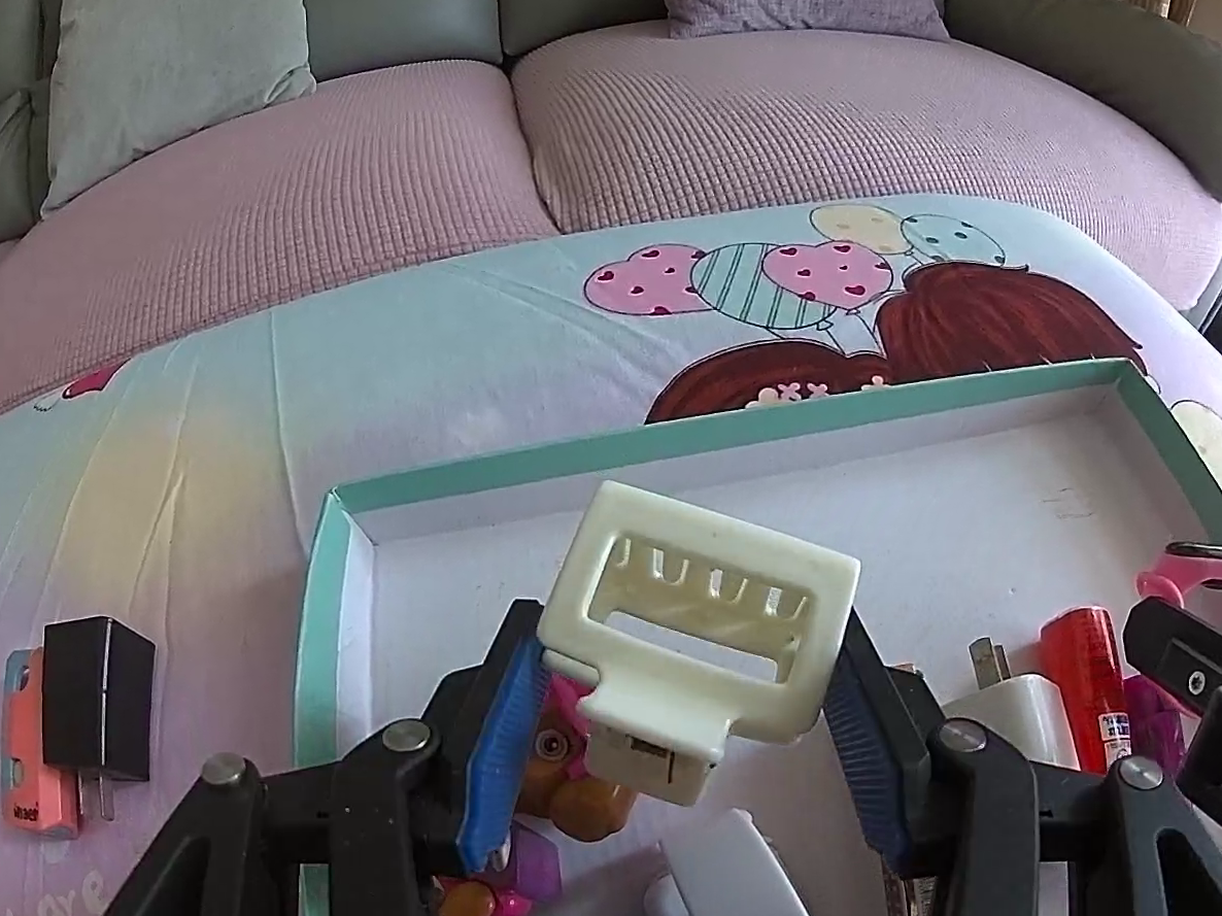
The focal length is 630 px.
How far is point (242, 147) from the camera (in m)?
0.43
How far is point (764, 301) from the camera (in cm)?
26.2
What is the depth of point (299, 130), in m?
0.45
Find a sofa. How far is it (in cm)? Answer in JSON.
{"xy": [679, 87], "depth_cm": 46.0}
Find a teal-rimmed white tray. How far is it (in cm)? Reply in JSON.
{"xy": [339, 530], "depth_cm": 16.3}
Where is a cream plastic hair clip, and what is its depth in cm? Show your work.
Position in the image: (701, 633)
Edge pixels: (544, 611), (823, 699)
Size in the image = √((823 - 544)² + (699 - 611)²) = 293 px
Real size ≈ 4.9 cm
Depth = focal length · real size / size in the image = 630 · 4.9 / 293 = 10.5 cm
